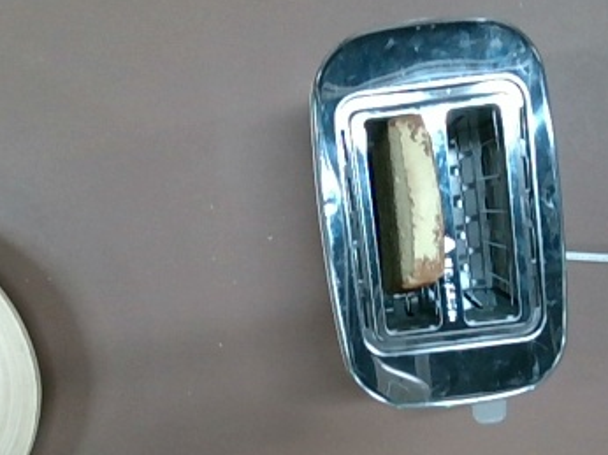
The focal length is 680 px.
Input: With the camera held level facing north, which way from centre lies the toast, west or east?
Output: East
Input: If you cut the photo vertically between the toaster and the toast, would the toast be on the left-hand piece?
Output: Yes
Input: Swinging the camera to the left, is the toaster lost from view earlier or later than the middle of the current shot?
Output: Earlier
